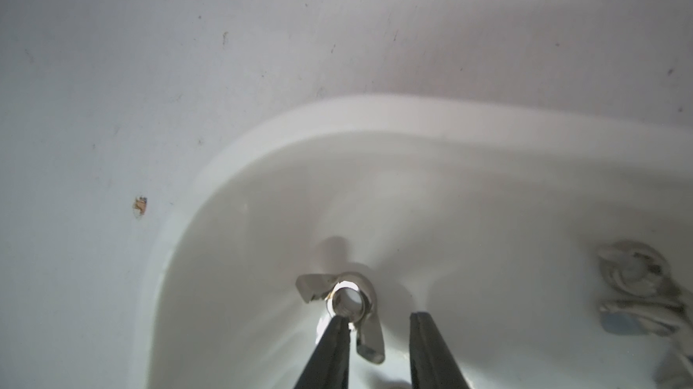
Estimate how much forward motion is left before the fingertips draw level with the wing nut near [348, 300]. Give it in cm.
0.8 centimetres.
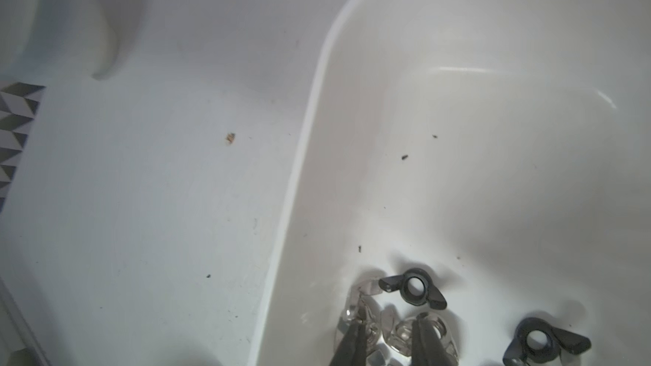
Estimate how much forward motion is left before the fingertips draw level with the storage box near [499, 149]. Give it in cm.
7.2 centimetres.
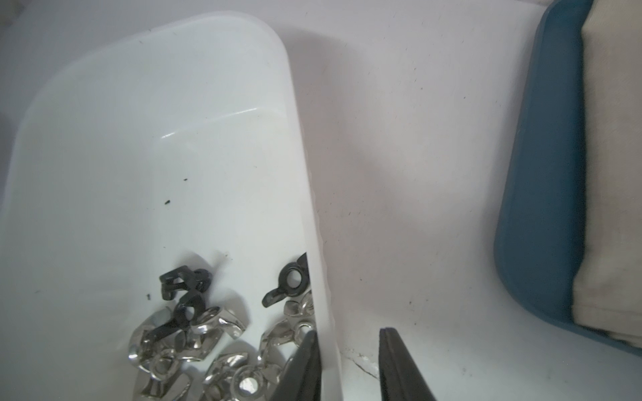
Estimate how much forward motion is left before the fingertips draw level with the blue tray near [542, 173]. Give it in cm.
7.7 centimetres.
